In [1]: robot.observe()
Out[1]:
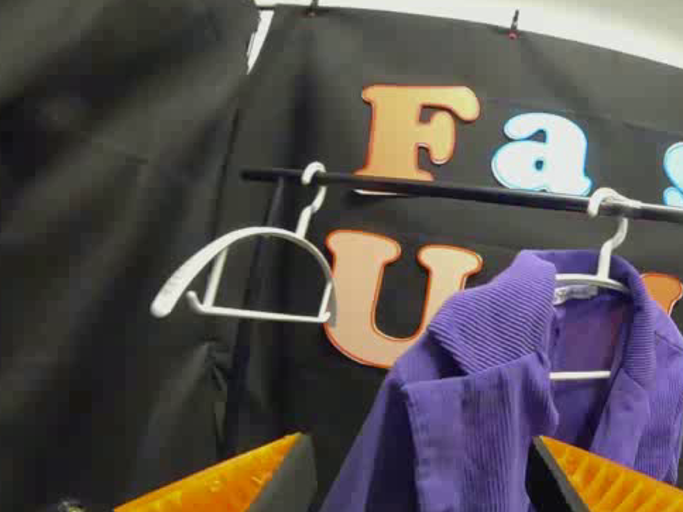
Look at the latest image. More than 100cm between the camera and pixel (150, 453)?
Nope.

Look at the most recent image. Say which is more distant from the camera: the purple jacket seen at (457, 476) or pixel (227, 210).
Pixel (227, 210).

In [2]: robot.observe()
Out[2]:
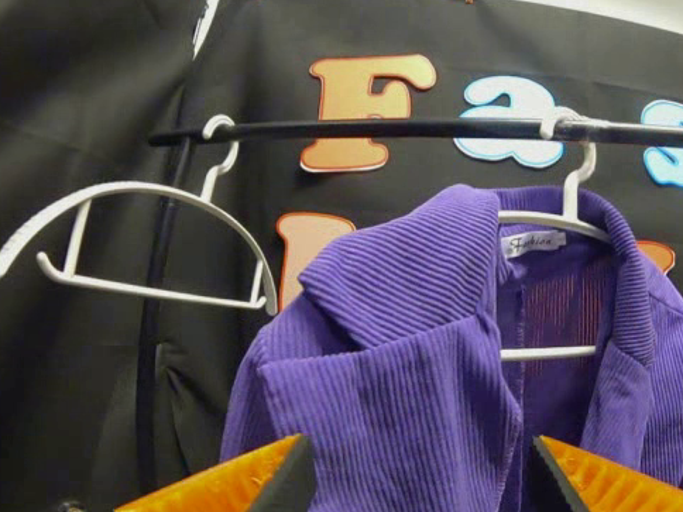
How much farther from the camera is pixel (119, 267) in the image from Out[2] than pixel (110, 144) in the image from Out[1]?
14.6cm.

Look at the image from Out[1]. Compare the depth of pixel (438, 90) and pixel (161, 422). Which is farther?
Pixel (438, 90).

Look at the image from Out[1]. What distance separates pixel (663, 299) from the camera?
About 76.4cm.

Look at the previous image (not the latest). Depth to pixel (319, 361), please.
About 96.7cm.

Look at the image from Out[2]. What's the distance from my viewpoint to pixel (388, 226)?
About 21.4cm.

